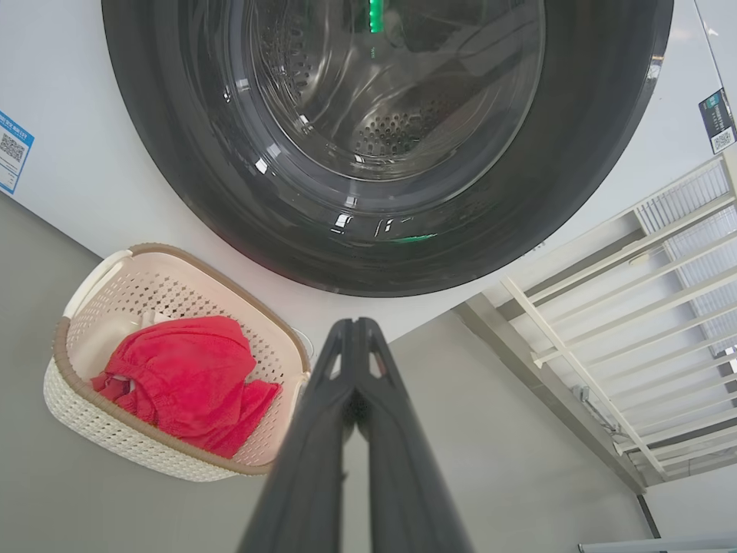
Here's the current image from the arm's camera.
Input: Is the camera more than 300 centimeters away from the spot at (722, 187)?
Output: No
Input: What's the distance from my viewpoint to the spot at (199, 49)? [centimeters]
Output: Around 36.2 centimeters.
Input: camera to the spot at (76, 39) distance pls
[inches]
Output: 14.6 inches or so.
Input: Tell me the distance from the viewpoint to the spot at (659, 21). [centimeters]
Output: I'd estimate 30.9 centimeters.
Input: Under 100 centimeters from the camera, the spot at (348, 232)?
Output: Yes
